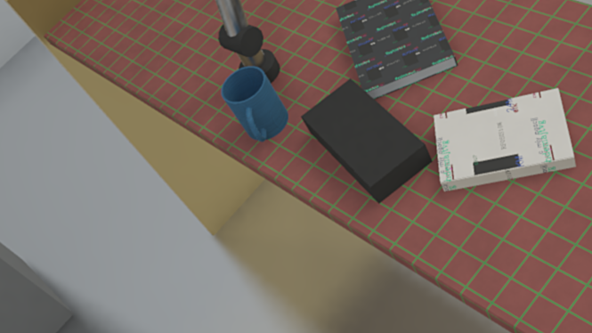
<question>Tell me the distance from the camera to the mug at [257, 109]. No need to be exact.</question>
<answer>127 cm</answer>
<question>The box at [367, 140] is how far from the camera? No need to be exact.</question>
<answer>118 cm</answer>
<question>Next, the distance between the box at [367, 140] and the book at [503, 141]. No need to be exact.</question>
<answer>20 cm</answer>
